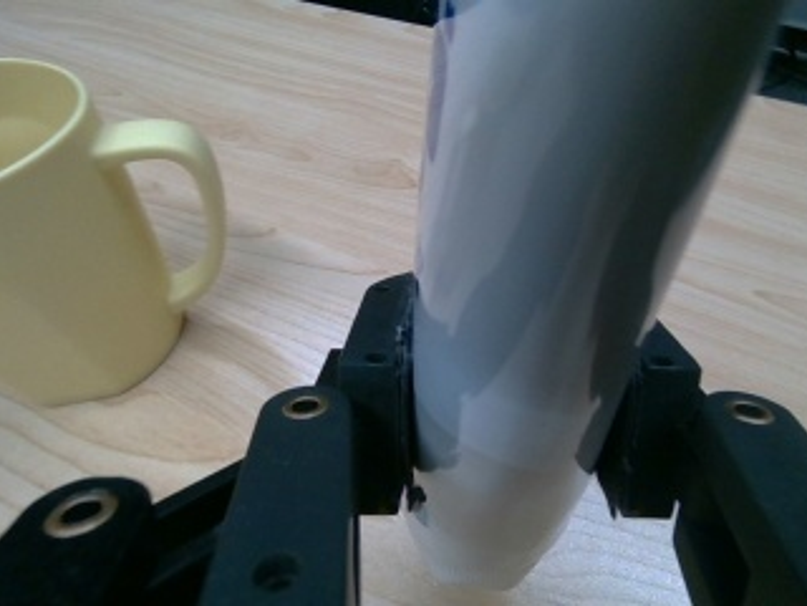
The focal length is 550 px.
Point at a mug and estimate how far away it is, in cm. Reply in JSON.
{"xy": [51, 296], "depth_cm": 16.9}
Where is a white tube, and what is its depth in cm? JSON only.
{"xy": [591, 89], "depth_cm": 4.5}
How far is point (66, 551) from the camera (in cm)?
5.2
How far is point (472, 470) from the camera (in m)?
0.08
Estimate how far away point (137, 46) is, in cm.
41.1
